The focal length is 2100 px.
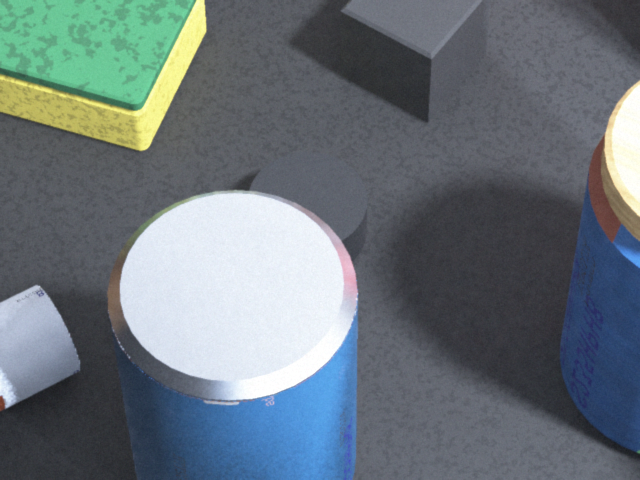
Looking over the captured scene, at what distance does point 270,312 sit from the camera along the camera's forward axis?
24.11 inches

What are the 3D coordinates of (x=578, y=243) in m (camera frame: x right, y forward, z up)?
(0.082, 0.667, -0.001)

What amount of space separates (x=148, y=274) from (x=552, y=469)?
0.554ft

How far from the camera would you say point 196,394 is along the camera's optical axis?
60.1 centimetres

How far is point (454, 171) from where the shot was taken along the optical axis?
777mm

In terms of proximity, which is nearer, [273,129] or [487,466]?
[487,466]

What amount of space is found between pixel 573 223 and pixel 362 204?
0.079 m

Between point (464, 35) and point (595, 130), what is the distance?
0.062m

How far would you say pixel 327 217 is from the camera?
2.435ft

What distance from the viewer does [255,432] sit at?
61.7cm

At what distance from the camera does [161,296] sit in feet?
2.020

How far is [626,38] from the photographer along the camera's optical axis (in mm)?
812

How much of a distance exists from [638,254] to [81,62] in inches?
9.55

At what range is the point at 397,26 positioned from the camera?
764mm

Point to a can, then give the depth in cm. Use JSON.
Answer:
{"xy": [237, 342], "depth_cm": 60.7}

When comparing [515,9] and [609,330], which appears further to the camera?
[515,9]

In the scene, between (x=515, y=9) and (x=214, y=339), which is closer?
(x=214, y=339)

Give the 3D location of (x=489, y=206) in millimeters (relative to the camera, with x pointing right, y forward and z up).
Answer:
(62, 768, 12)
